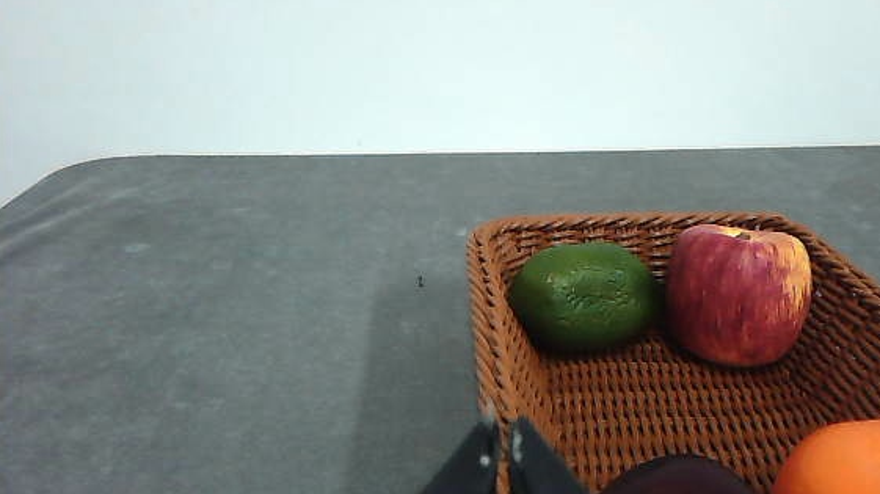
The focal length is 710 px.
I'm curious how wide the red-and-yellow apple @ x=738, y=283 is. Roughly is fine. Tell me briefly.
Answer:
Around 7 centimetres, I'd say.
Please report the distance between the lens and the red-and-yellow apple @ x=738, y=283. Roughly is fine. Tell me briefly.
Answer:
34 centimetres or so.
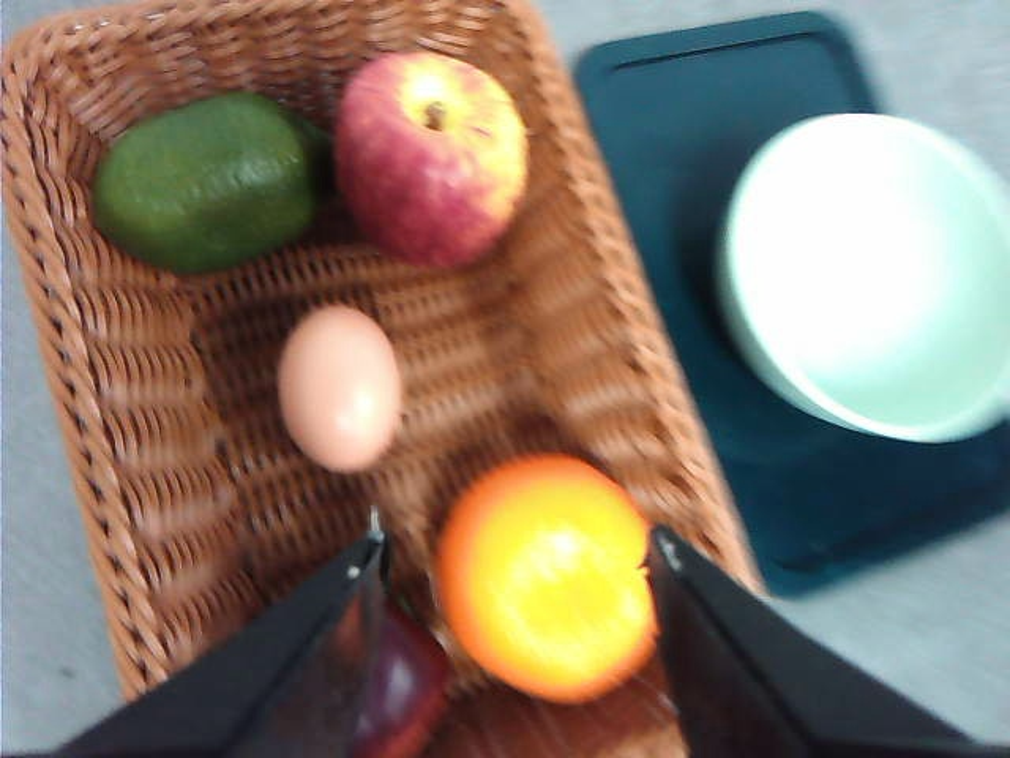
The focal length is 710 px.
I'm curious how wide the egg @ x=338, y=375 is. Roughly is fine. Tell me briefly.
Answer:
Around 4 centimetres, I'd say.
Please report the distance between the lens and the wicker basket @ x=534, y=348. Roughly is fine. Tell me briefly.
Answer:
31 centimetres or so.
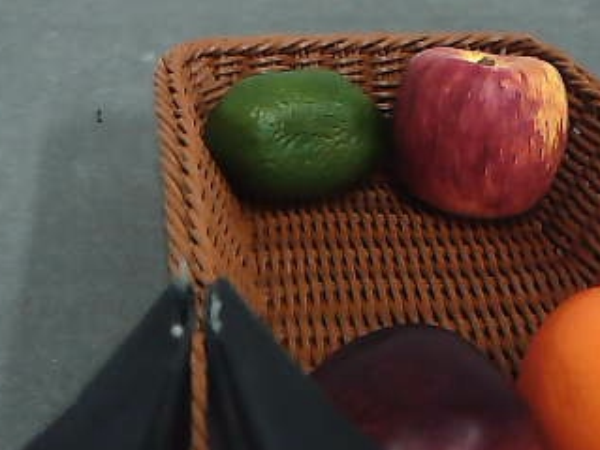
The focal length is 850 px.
Please report the distance between the lens and the basket @ x=360, y=262. Roughly is fine. Tell me briefly.
Answer:
35 centimetres or so.
